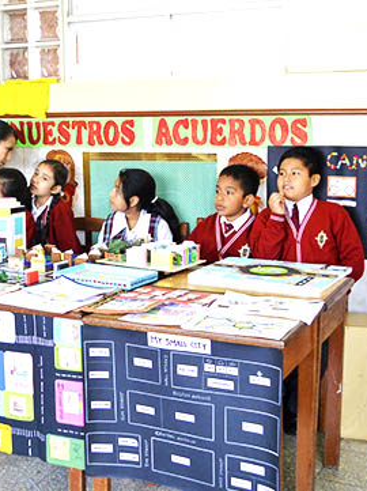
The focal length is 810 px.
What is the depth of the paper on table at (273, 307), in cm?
262.9
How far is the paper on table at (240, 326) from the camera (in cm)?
245.7
